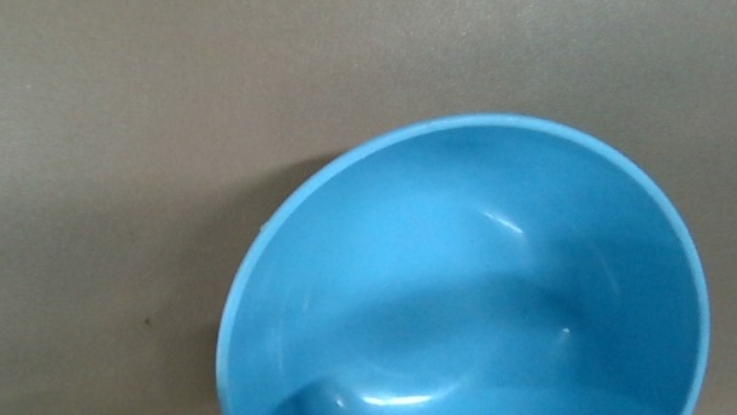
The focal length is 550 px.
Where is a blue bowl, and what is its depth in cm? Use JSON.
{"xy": [480, 277], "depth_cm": 18.9}
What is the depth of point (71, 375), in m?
0.198
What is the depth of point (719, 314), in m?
0.209
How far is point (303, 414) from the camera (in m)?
0.178
